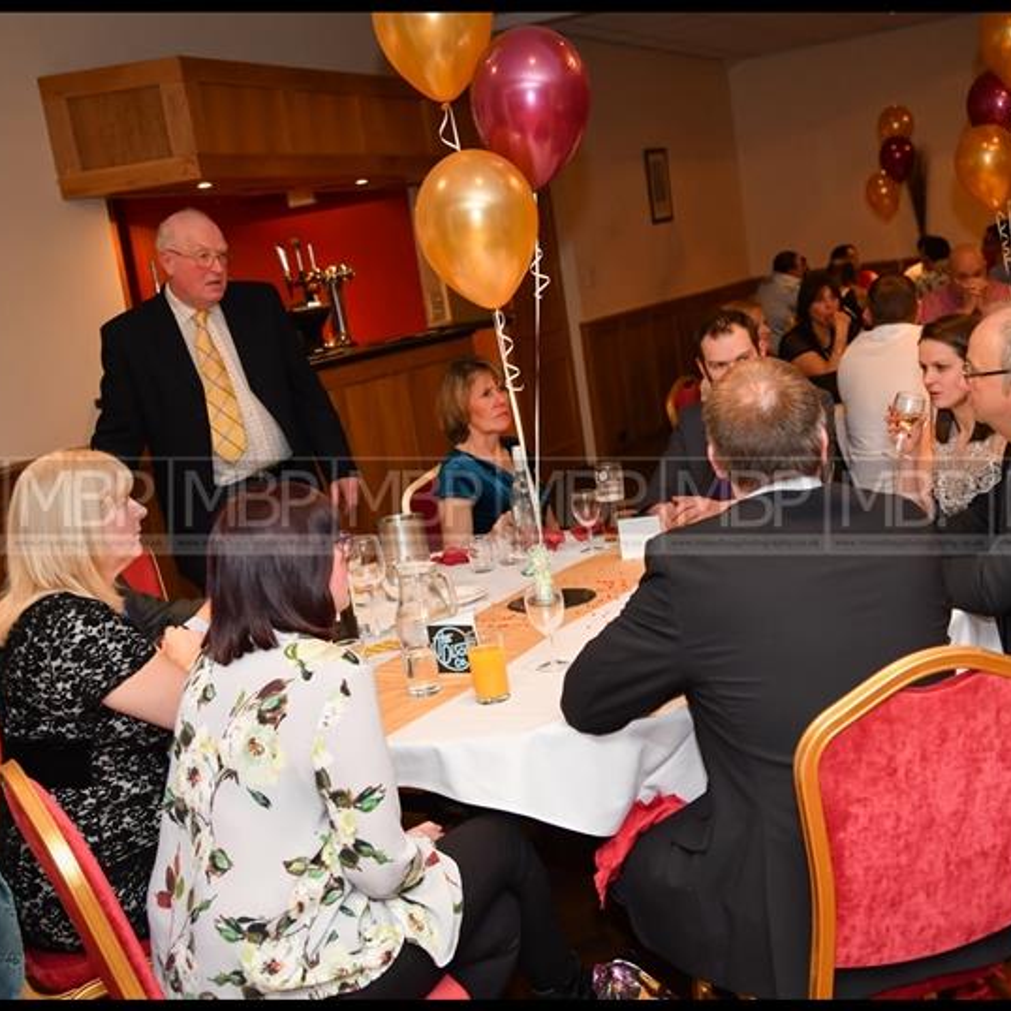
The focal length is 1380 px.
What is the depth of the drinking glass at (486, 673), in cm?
239.3
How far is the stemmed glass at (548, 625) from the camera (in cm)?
253.5
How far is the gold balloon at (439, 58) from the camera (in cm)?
373.4
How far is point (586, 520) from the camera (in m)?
3.443
